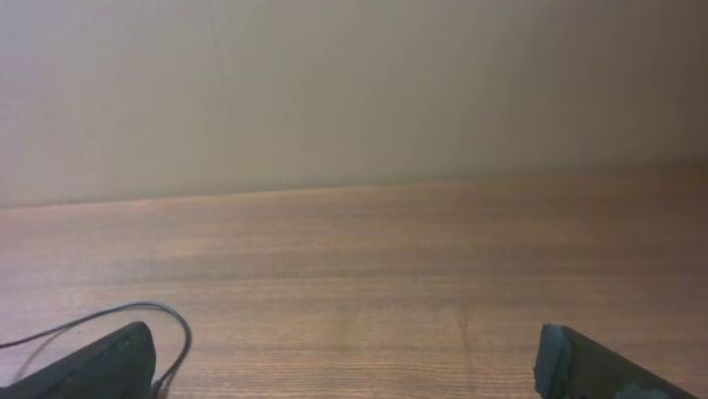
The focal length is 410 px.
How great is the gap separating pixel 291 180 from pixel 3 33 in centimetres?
46.0

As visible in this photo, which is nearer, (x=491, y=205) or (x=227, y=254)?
(x=227, y=254)

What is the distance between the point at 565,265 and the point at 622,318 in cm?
7.7

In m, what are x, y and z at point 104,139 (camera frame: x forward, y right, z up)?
(0.636, -0.397, 0.095)

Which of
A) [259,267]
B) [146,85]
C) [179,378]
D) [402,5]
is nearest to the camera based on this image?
[179,378]

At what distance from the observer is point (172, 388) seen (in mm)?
316

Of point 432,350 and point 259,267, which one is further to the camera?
point 259,267

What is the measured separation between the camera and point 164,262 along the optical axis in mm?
487

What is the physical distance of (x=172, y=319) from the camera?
390mm

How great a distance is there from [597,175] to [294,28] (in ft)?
1.578

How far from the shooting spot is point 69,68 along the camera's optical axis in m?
0.588

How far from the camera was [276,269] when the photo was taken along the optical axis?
0.450 m

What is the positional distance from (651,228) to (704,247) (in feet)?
0.164

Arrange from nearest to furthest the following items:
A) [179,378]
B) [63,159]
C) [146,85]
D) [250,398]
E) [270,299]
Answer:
[250,398] < [179,378] < [270,299] < [146,85] < [63,159]

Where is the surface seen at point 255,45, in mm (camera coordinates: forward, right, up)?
(560, -138, 214)

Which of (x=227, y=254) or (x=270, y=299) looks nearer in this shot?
(x=270, y=299)

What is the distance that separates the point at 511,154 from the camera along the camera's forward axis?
2.012ft

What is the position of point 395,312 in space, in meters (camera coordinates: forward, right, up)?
(0.372, 0.038, -0.103)

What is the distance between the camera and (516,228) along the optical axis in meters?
0.482

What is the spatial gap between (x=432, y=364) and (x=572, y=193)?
358mm

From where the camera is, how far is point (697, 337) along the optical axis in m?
0.314

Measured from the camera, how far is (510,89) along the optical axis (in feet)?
1.871

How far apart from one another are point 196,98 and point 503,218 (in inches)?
18.30
